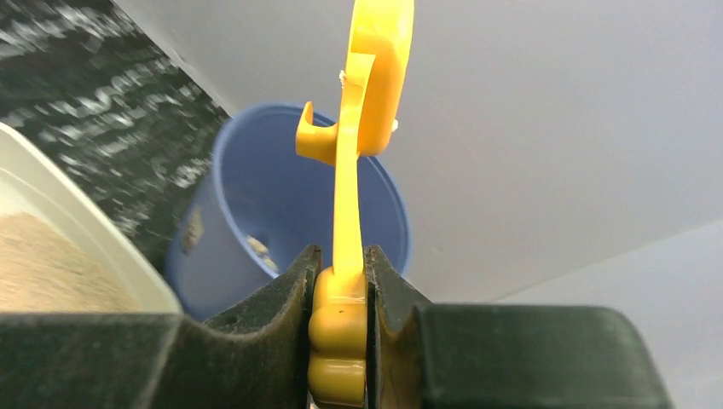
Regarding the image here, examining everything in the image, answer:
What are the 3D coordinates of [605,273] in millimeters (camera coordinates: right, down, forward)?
(403, 107, 606)

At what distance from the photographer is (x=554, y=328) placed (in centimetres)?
3.3

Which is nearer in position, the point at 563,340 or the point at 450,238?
the point at 563,340

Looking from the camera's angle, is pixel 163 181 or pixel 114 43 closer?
pixel 163 181

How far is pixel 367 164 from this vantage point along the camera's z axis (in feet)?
1.61

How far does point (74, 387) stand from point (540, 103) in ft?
2.01

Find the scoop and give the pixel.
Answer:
(365, 119)

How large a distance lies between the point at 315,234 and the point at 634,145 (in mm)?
480

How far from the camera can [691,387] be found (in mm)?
405

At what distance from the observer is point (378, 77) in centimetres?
17.2

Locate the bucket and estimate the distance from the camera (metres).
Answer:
(257, 214), 0.543 metres

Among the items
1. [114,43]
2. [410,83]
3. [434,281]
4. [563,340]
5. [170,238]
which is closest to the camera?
[563,340]

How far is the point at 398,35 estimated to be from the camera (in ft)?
0.54

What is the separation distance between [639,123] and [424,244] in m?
0.41

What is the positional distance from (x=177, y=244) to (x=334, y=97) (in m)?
0.36

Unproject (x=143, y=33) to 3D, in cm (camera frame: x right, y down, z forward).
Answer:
(-41.3, -33.0, 69.1)

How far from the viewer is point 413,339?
3.2 centimetres

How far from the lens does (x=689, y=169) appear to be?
1.701ft

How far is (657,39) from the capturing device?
0.46 meters
